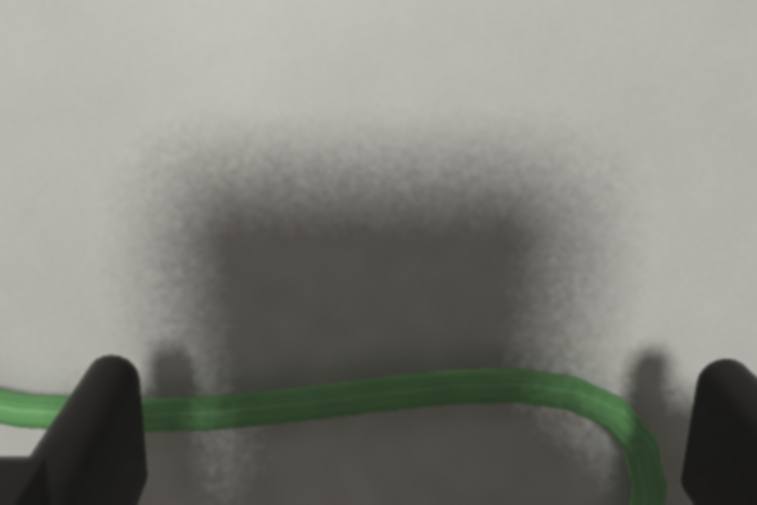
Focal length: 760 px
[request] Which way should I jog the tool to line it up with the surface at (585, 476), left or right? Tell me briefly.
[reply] Right.
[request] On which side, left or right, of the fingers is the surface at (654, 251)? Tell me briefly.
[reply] Right, judging by the image.
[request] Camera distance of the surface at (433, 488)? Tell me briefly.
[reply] 13.2 centimeters, roughly.
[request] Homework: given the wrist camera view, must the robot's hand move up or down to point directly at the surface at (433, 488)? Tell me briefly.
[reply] Down.
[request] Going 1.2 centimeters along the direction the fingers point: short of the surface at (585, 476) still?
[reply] Yep
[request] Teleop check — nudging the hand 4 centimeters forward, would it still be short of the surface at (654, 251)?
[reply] Nope
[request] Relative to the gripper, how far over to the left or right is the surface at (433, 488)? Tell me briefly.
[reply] Looks like 0.6 centimeters right.
